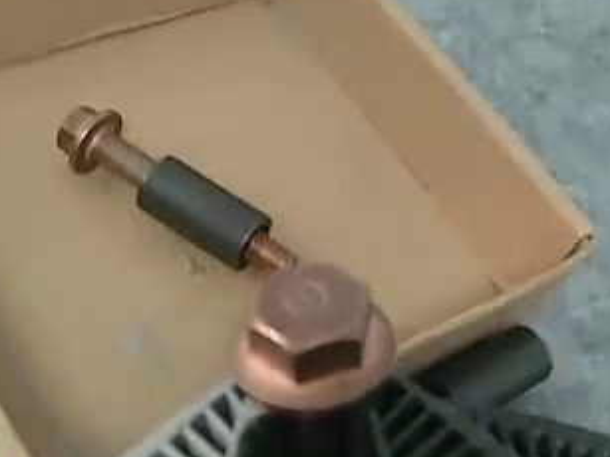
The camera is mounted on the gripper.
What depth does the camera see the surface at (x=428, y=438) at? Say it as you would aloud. eleven centimetres
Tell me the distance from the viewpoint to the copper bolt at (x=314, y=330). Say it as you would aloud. eleven centimetres
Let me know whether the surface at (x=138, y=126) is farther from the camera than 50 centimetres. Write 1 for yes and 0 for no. 0
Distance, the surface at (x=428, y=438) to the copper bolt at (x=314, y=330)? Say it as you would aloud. two centimetres
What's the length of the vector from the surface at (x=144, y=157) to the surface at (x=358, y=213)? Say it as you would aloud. six centimetres
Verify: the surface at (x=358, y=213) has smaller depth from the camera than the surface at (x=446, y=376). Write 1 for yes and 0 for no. 0
